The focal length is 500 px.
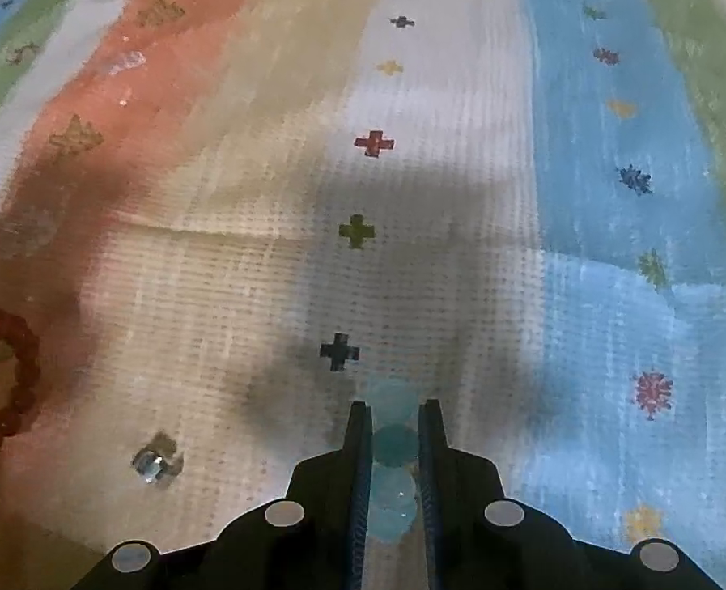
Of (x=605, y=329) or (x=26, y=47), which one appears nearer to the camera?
(x=605, y=329)

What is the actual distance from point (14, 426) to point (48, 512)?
0.150 feet

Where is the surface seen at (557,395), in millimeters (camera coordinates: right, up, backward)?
(78, -40, -187)

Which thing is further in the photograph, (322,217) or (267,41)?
(267,41)

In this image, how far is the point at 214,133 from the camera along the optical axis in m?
0.26

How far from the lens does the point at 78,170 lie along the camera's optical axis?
254mm

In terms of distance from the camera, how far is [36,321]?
0.704 ft

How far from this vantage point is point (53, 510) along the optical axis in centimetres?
17.6

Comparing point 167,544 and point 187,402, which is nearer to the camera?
point 167,544

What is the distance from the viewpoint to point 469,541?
7.1cm

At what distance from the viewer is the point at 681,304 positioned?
20.1 centimetres

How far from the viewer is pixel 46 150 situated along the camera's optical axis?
262 millimetres

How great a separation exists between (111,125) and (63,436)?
18.5 centimetres

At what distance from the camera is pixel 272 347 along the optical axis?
0.21 meters

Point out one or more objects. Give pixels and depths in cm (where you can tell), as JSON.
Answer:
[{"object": "pale blue bead bracelet", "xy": [392, 469]}, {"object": "striped cloth", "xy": [607, 258], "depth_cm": 21.2}]

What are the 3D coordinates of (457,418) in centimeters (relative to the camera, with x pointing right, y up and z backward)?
(3.6, -4.8, -18.6)

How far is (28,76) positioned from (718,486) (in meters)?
0.51

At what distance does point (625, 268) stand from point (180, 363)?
20.5cm
